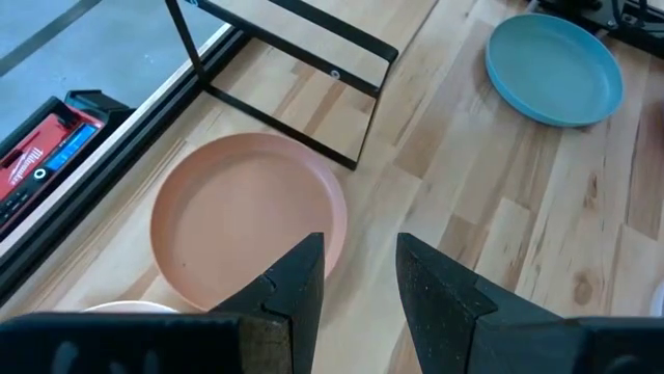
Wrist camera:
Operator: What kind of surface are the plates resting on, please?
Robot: A light wooden tabletop.
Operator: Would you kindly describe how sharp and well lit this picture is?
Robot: The picture is evenly lit and clear enough to make things out, though slightly soft.
Operator: If I'm looking through this camera, how far away is pixel (508, 105) in centimetres? Number only.
Robot: 43
Operator: Estimate the camera's range to pixel (550, 19). [centimetres] Number only.
Robot: 48
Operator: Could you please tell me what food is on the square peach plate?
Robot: The peach plate is round and empty.
Operator: What depth would a depth sensor at the camera report for the peach plate at pixel (244, 217) in centimetres? Number only.
Robot: 34
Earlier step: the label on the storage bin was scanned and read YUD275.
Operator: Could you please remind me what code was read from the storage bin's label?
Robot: It was YUD275.
